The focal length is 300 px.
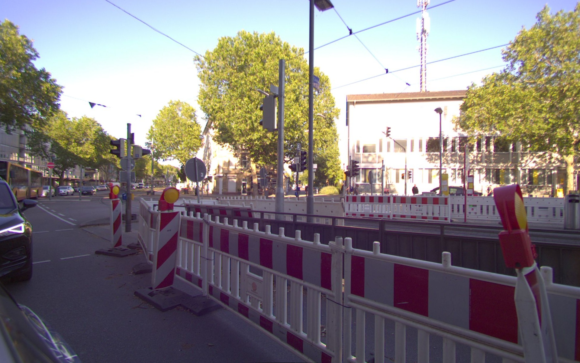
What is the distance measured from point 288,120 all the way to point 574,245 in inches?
1155

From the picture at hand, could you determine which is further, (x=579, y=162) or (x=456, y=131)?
(x=456, y=131)

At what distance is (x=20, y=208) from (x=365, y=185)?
1422 inches

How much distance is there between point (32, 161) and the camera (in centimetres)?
6846

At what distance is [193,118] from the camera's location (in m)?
68.2

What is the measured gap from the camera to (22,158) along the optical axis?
64556 mm

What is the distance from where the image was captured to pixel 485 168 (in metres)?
35.6

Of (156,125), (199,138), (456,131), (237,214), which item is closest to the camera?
(237,214)

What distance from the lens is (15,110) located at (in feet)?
114

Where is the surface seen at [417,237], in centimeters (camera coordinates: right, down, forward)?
(396, 166, 909)

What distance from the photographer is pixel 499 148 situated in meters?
37.8

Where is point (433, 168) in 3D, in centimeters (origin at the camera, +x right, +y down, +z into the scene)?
(1807, -137, 3691)

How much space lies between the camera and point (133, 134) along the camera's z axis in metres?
9.48

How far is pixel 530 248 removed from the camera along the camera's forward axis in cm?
751

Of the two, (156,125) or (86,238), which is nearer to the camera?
(86,238)

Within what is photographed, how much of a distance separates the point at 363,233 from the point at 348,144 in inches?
1398

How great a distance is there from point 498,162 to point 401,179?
35.5ft

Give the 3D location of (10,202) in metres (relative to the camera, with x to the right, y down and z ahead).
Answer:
(-4.58, 0.36, 5.01)

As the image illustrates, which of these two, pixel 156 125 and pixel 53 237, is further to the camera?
pixel 156 125

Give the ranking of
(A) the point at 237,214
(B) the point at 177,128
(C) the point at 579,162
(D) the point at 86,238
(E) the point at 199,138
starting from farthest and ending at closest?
(E) the point at 199,138, (B) the point at 177,128, (C) the point at 579,162, (D) the point at 86,238, (A) the point at 237,214

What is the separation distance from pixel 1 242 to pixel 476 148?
137ft

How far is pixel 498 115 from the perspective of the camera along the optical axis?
26.4 metres

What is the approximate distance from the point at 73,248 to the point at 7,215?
308 cm
